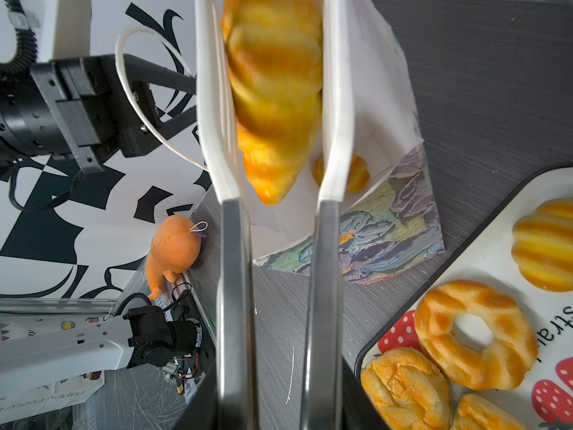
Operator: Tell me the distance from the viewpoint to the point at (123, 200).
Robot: 587mm
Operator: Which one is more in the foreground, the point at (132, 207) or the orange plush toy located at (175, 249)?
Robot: the orange plush toy located at (175, 249)
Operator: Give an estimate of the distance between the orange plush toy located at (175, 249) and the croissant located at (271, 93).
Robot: 501mm
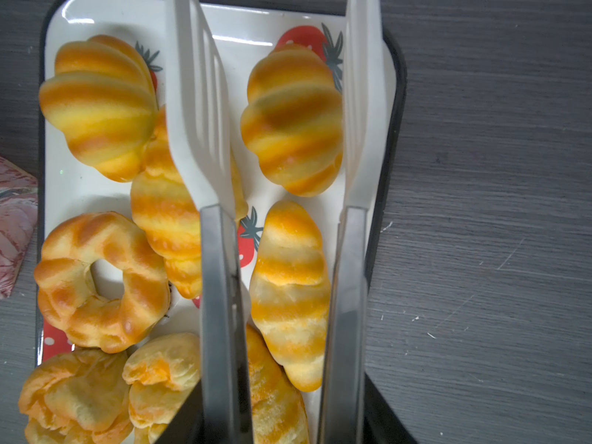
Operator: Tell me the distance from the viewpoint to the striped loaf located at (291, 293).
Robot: 163mm
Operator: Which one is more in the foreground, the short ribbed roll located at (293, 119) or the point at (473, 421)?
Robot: the short ribbed roll located at (293, 119)
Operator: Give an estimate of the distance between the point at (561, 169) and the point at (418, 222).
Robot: 100mm
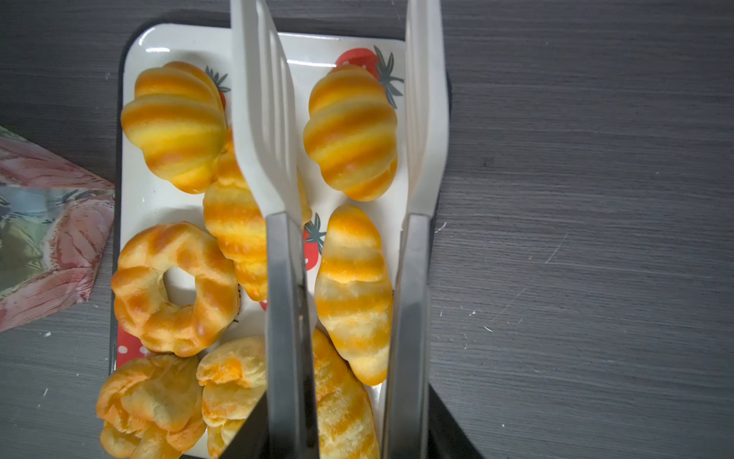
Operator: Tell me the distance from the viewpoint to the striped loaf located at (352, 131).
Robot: 163mm
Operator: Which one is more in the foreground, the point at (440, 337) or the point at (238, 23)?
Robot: the point at (238, 23)
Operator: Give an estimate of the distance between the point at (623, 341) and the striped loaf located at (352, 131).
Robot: 264mm
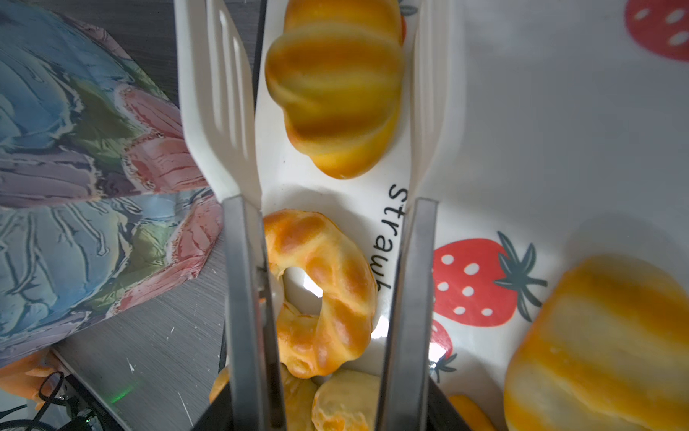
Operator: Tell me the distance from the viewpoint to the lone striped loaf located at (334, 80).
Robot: 114mm
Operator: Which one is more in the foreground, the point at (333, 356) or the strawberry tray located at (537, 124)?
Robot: the strawberry tray located at (537, 124)
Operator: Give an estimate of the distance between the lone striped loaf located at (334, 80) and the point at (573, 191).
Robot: 114mm
